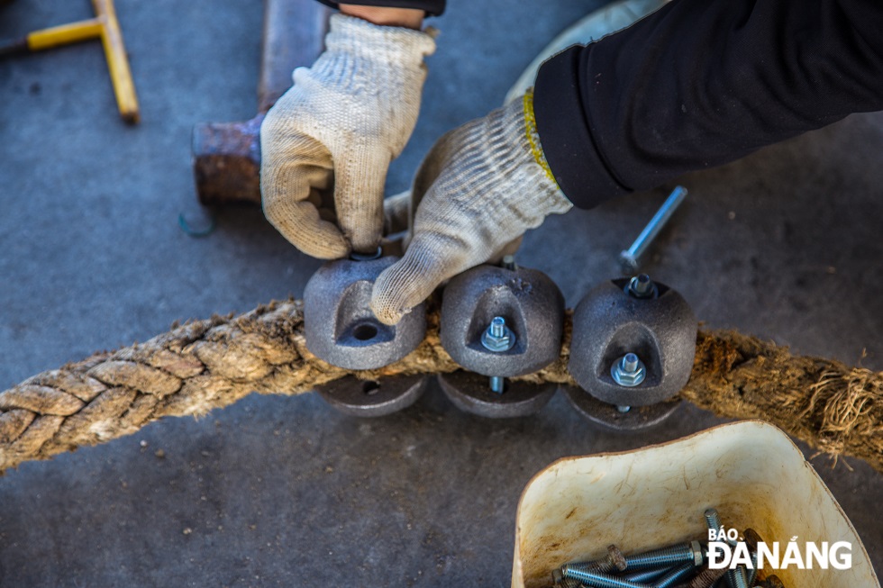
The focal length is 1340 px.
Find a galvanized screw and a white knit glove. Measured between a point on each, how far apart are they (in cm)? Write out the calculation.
Galvanized screw: pixel (651, 230), depth: about 92.5 cm
White knit glove: pixel (341, 137), depth: about 86.1 cm
Difference across the image: about 21.7 cm
Depth difference = 92.5 - 86.1 = 6.4 cm
Total distance = sqrt(difference across the image^2 + depth difference^2) = sqrt(21.7^2 + 6.4^2) = 22.6 cm
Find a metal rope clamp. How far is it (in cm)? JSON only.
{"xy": [359, 337], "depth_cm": 85.2}
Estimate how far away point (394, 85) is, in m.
0.882
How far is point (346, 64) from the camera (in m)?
0.880
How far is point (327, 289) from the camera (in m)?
0.846
